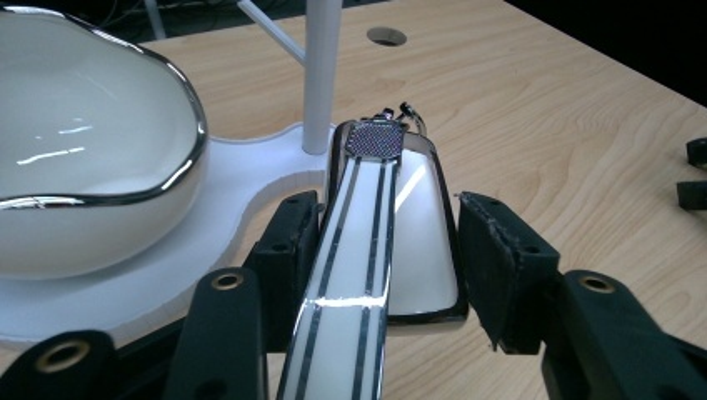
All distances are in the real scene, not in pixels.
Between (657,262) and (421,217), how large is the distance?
261 mm

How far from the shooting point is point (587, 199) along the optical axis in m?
0.294

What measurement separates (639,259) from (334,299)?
285mm

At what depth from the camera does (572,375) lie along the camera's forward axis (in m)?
0.064

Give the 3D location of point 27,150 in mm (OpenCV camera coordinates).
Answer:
(-180, -27, 198)

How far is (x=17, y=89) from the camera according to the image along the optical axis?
0.192 meters

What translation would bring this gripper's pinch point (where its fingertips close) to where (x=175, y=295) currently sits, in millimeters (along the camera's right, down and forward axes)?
(-106, 44, 81)

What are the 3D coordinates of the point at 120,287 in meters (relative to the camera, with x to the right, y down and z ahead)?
(-0.126, 0.047, 0.195)

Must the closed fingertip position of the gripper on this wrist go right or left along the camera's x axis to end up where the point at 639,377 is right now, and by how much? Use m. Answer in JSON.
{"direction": "right", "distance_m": 0.028}

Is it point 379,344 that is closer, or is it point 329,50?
point 379,344

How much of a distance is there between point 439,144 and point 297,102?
136 mm

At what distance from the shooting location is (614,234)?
27.4cm

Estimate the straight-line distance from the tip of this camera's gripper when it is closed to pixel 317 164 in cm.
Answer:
16.4

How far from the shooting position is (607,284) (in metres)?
0.066

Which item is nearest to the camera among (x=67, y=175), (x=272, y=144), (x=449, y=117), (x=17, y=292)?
(x=17, y=292)

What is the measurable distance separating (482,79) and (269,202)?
0.920ft

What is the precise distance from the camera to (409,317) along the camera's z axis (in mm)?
85

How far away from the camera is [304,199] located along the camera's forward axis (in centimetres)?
9.6

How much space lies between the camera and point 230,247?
22.2cm

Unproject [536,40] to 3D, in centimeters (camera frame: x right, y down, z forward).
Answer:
(24.2, -21.2, 47.7)

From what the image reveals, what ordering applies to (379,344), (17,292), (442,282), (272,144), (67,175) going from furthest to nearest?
(272,144) → (67,175) → (17,292) → (442,282) → (379,344)

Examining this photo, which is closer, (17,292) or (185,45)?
(17,292)

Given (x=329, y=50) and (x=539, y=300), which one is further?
(x=329, y=50)

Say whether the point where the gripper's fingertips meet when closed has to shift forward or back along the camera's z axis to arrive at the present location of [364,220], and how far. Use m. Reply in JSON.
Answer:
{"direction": "back", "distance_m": 0.028}

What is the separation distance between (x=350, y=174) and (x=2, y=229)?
0.135 m

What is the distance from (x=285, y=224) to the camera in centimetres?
8.4
